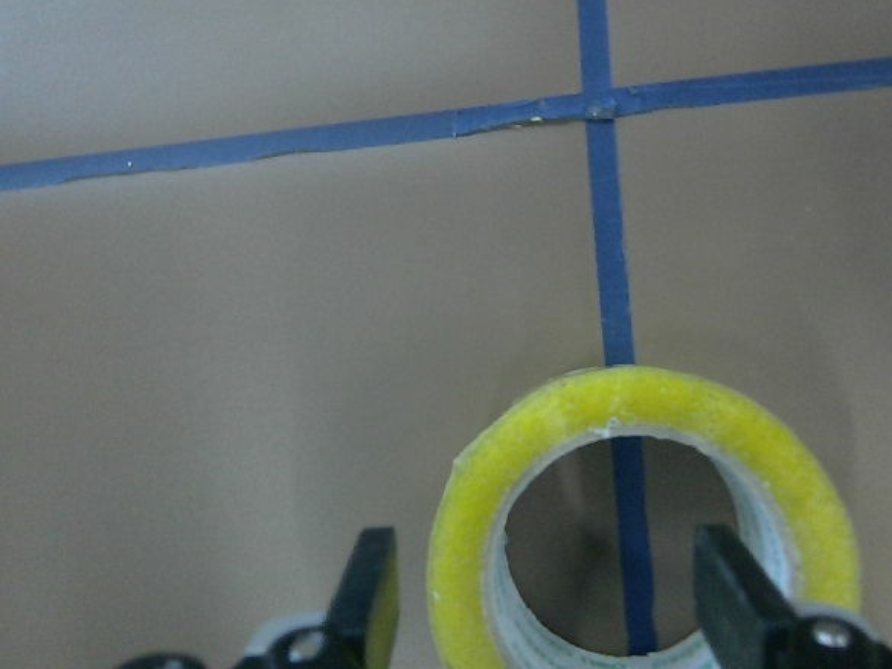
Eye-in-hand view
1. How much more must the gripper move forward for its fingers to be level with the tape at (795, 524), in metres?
~0.02 m
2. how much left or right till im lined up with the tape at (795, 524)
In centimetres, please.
right by 7 cm
